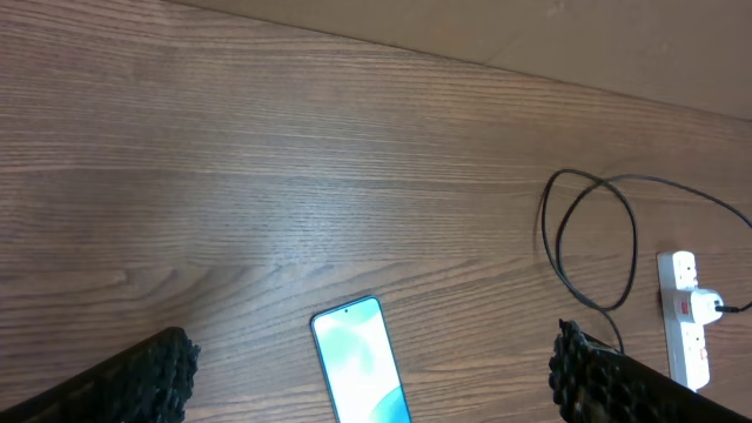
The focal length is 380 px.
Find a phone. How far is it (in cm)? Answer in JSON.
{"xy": [354, 346], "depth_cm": 39.1}
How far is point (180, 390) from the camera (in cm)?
9.0
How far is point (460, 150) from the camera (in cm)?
48.1
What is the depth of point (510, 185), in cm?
50.7
